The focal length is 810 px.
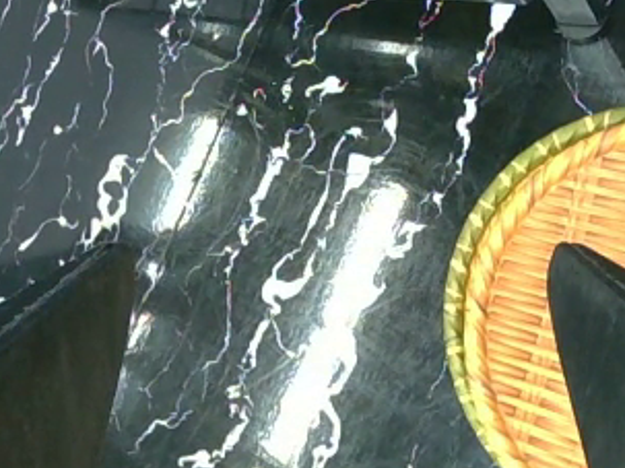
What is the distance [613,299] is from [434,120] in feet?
0.94

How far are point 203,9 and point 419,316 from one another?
218 mm

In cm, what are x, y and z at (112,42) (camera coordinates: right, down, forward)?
(-12.3, -11.8, 49.4)

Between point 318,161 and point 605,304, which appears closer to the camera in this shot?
point 605,304

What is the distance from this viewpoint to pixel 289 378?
42.3 centimetres

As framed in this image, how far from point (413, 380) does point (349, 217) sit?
8.6 centimetres

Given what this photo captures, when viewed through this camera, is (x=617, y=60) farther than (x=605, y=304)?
Yes

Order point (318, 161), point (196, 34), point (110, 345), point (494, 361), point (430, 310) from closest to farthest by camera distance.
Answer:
point (110, 345)
point (494, 361)
point (430, 310)
point (318, 161)
point (196, 34)

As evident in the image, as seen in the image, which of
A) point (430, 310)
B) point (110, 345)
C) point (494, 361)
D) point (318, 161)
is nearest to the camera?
point (110, 345)

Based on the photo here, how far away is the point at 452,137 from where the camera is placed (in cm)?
38.7

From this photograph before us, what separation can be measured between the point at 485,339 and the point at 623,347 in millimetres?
241

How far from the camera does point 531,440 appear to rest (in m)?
0.34

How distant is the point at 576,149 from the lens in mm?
330

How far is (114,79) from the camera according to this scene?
0.49 m

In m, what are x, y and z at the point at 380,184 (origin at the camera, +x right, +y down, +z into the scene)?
(0.034, -0.025, 0.404)

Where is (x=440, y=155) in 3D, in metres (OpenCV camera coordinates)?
(0.062, -0.038, 0.390)

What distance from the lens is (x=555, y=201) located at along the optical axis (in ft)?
1.10

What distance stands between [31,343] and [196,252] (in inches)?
13.76

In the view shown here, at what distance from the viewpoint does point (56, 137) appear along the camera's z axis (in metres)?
0.51

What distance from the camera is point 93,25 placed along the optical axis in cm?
50.2

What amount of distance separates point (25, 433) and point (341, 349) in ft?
1.02

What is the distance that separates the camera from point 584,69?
35.9 centimetres
